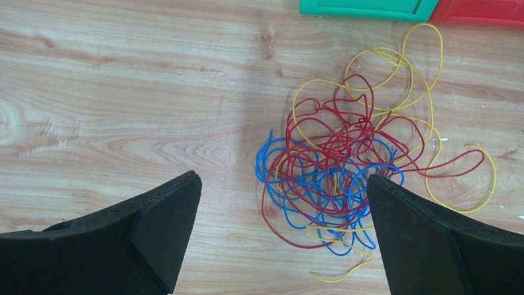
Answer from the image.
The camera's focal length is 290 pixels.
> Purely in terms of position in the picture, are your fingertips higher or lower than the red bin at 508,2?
lower
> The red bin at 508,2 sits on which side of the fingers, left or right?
right
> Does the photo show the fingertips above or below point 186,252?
above
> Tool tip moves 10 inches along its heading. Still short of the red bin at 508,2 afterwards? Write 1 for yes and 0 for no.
0
